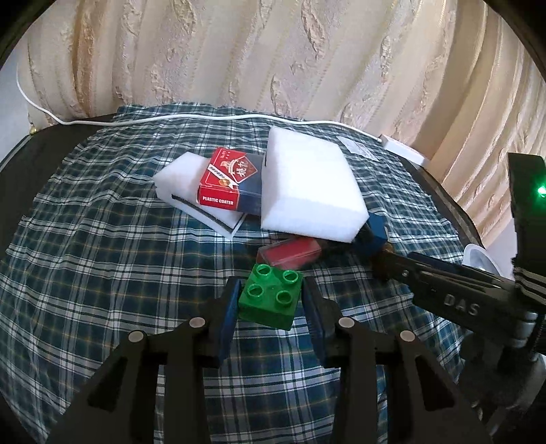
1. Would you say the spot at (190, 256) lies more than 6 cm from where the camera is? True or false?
True
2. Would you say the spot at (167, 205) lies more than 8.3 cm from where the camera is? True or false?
True
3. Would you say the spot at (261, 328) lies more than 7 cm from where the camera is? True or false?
True
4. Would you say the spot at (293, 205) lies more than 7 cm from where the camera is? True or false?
True
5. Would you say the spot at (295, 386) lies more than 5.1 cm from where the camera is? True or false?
True
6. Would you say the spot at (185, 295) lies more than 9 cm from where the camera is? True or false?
True
